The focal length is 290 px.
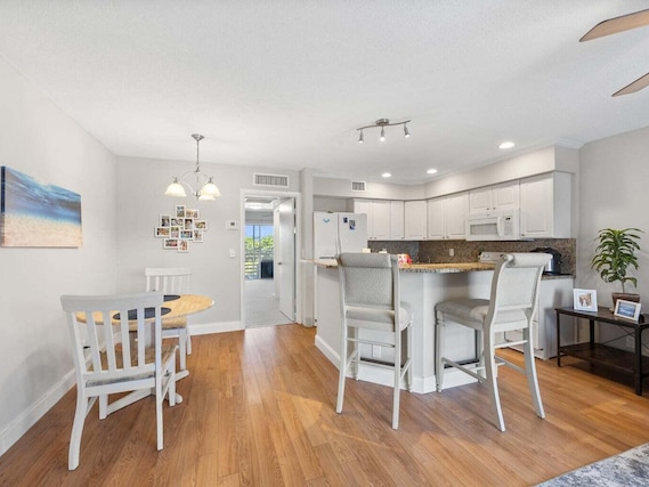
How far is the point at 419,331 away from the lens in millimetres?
2437

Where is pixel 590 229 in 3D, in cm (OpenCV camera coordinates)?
(305, -15, 337)

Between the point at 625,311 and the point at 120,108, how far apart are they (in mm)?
4837

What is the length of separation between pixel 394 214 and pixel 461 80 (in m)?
3.35

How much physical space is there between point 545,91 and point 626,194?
180cm

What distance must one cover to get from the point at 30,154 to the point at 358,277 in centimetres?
251

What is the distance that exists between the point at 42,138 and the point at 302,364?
2.93 m

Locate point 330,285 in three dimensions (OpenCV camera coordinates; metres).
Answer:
(0.06, 0.45, 3.07)

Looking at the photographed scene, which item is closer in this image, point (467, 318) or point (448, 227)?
point (467, 318)

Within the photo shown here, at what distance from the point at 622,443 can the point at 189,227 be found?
454 centimetres

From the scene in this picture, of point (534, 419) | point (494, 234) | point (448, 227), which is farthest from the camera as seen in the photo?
point (448, 227)

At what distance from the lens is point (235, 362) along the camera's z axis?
3087 millimetres

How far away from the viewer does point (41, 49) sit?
1718 millimetres

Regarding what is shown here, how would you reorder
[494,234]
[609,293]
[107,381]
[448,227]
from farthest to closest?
[448,227], [494,234], [609,293], [107,381]

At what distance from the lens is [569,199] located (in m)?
3.49

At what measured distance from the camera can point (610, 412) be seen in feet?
7.16

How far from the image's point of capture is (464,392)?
244 centimetres

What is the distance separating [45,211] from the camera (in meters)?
2.18

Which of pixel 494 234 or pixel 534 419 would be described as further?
pixel 494 234

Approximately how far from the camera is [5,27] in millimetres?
1549

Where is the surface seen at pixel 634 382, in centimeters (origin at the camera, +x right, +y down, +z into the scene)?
(267, 120, 253)

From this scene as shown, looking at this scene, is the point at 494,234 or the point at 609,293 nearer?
the point at 609,293

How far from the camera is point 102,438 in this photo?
187 cm
